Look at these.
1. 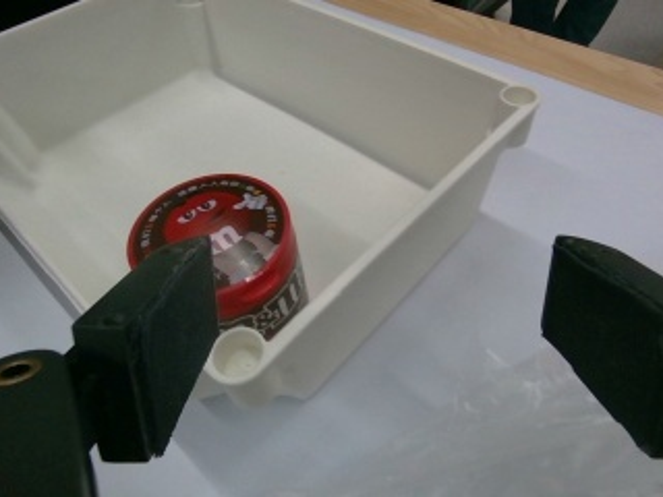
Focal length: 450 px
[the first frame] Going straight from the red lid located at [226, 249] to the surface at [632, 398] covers 135 millimetres.
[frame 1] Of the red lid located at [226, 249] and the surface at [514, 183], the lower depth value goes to the red lid located at [226, 249].
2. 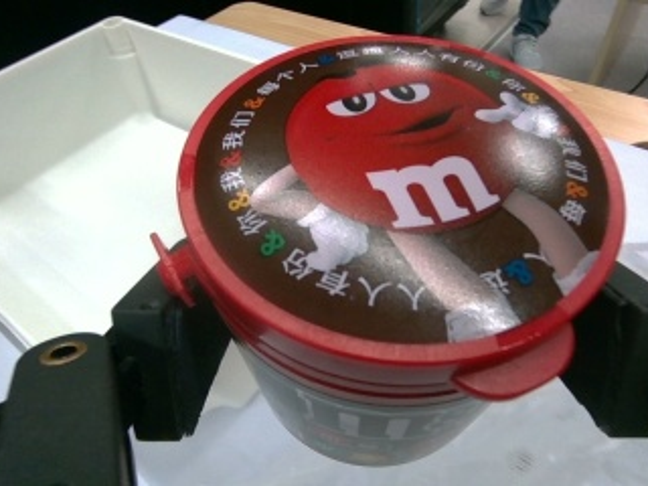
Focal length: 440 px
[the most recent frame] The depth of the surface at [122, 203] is 348 millimetres.
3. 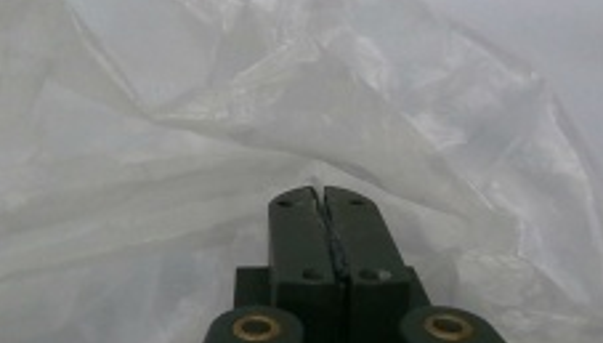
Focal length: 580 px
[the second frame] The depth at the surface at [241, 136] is 78 millimetres.
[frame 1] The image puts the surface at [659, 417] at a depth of 63 millimetres.
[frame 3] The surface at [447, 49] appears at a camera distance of 129 millimetres.
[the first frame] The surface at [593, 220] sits 260 millimetres from the camera.
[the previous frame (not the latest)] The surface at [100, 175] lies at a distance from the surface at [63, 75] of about 79 millimetres.
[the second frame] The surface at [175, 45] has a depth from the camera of 340 millimetres.
